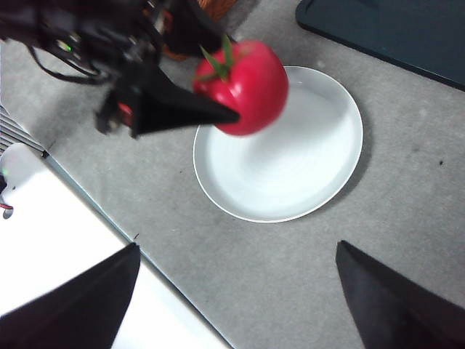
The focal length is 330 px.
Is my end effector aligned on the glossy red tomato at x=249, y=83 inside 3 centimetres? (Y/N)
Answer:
N
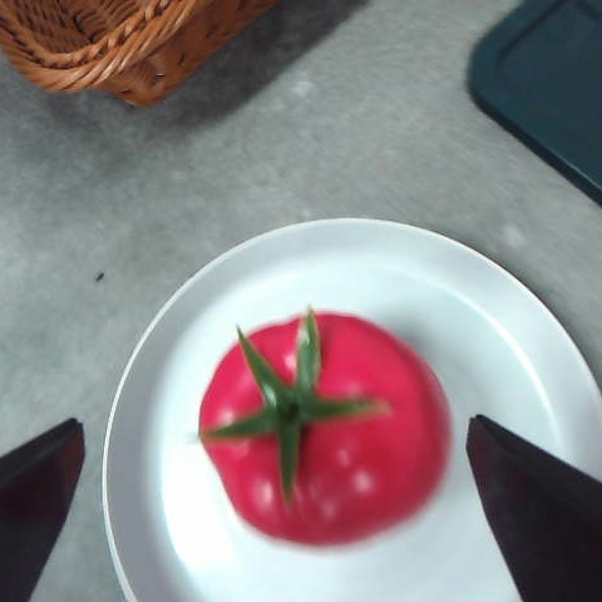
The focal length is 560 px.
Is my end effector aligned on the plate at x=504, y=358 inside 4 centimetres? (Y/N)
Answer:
N
